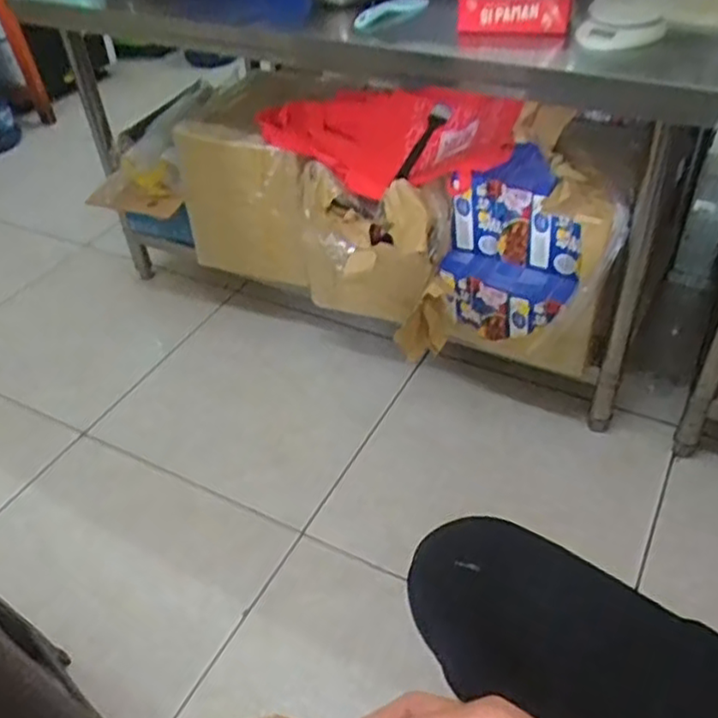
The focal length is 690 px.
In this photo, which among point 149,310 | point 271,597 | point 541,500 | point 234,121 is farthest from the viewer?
point 149,310

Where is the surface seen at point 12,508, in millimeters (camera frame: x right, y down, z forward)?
(-731, 316, 1452)

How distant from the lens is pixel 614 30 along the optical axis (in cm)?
107.0

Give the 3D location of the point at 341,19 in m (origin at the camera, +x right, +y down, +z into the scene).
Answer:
(-0.035, -0.672, 1.361)

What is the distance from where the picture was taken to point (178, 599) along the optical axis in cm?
127.8

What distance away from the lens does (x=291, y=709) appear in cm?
110.0

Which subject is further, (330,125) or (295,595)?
(330,125)

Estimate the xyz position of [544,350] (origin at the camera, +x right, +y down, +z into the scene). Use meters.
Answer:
(0.370, -0.016, 1.373)

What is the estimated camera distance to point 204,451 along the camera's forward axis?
1.58 meters

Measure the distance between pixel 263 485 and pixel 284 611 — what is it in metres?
0.30

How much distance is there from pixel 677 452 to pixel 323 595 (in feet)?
2.51

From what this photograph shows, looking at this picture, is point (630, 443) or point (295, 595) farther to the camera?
point (630, 443)

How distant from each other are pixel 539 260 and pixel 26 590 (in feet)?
3.95

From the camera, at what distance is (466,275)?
4.648ft

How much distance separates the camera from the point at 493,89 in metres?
1.15

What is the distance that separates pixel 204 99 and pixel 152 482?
970 millimetres

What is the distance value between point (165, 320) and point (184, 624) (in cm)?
94.3

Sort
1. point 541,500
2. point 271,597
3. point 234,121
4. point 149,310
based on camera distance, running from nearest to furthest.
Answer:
point 271,597
point 541,500
point 234,121
point 149,310

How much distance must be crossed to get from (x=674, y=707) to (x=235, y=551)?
0.96 metres

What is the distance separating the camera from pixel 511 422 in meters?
1.56

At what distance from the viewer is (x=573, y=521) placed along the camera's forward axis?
1.36m

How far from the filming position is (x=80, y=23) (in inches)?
69.05

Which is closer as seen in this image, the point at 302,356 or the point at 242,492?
the point at 242,492
